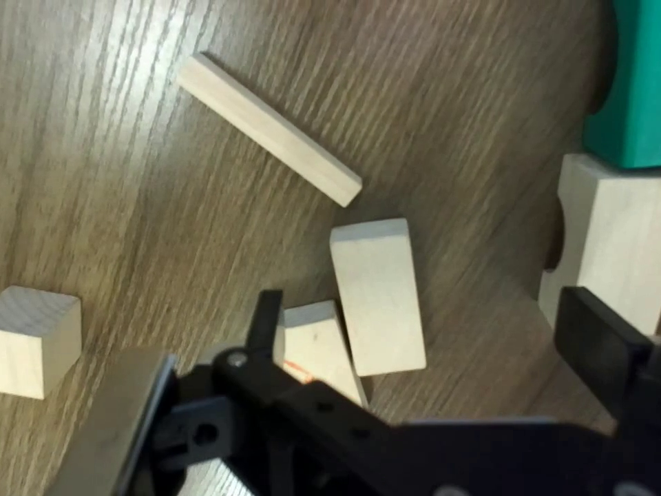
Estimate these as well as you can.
- distance camera the spot at column 135, row 311
(Unit: m) No need to be exact. Number only.
= 0.21
- Is the camera more than 0.4 meters away from the spot at column 604, row 182? (yes/no)
= No
- How far do you reckon the spot at column 135, row 311 is from the spot at column 74, row 364 in m? No need to be exact. Number only.
= 0.04
- How far away from the viewer does the spot at column 48, row 22 sit in m? No need to be exact. Number only.
= 0.17
